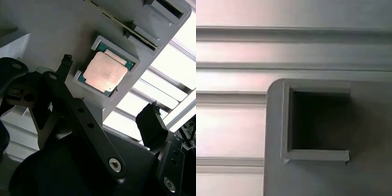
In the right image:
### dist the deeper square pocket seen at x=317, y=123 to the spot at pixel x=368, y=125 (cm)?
3.0cm

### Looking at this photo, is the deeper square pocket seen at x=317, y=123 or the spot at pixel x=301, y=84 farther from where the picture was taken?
the deeper square pocket seen at x=317, y=123

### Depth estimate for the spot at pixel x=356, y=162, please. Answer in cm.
21.1cm

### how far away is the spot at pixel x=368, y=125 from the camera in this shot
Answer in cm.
21.4cm

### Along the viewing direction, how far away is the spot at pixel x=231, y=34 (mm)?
239mm

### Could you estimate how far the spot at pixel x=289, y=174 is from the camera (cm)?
21.3cm

